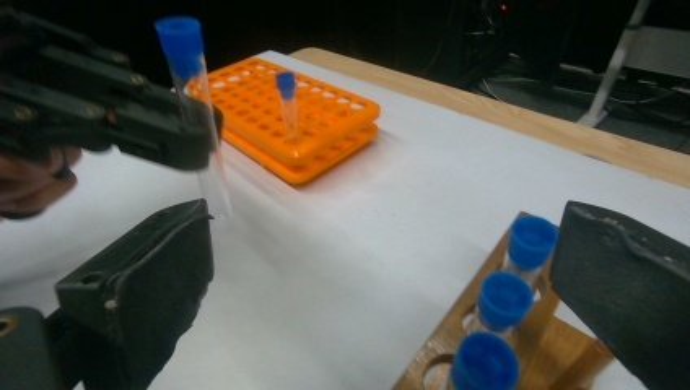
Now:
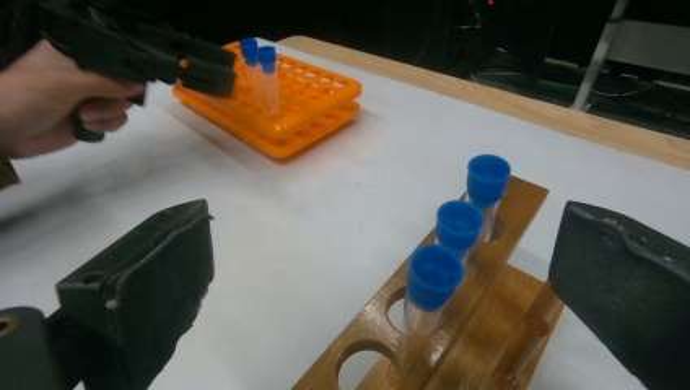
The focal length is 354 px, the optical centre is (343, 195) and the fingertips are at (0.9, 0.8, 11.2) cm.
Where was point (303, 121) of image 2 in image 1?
[322, 145]
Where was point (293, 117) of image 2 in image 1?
[312, 142]
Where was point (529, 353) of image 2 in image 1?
out of view
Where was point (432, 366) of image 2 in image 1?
out of view
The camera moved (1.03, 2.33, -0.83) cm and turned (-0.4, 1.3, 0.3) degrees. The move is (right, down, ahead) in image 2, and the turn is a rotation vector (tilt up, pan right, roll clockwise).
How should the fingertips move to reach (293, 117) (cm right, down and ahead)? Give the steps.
In image 1: (312, 142)
Lens distortion: small
With the camera's turn undone = (312, 142) rotated by (0.4, -1.3, -0.3) degrees = (304, 140)
Shift in y = 140 - 117 = 23 px
Pixels from centre = 140 - 195 = -55 px
Depth = (focal length * move down - pixels from centre * move ahead) / shift = (354 * 2.33 - (-55) * (-0.83)) / 23 = (824.82 - 45.65) / 23 = 779.17 / 23 = 33.9 cm
Right of the camera = (x - centre x) * depth / focal length = (293 - 343) * 33.9 / 354 = -4.8 cm
Down from the camera = (y - centre y) * depth / focal length = (117 - 195) * 33.9 / 354 = -7.5 cm
From the fingertips = (right, down, depth) - fingertips = (-4.8, -7.5, 33.9) - (0.9, 0.8, 11.2) = (-5.7, -8.3, 22.7) cm
Is that point where the fingertips would close? no
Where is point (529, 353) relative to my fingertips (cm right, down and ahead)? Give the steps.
In image 1: out of view, so can't triangulate
Estimated depth: about 15.1 cm
Right of the camera = (x - centre x) * depth / focal length = (529 - 343) * 15.1 / 354 = 7.9 cm
Down from the camera = (y - centre y) * depth / focal length = (353 - 195) * 15.1 / 354 = 6.7 cm
From the fingertips = (right, down, depth) - fingertips = (7.9, 6.7, 15.1) - (0.9, 0.8, 11.2) = (7.0, 5.9, 3.9) cm
Is that point where the fingertips would close? no
